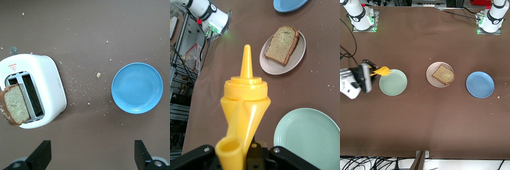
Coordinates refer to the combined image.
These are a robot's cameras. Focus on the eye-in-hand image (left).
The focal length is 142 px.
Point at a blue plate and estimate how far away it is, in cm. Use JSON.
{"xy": [137, 88], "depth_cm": 55.9}
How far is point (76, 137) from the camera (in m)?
0.600
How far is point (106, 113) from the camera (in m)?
0.582
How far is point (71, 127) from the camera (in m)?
0.593
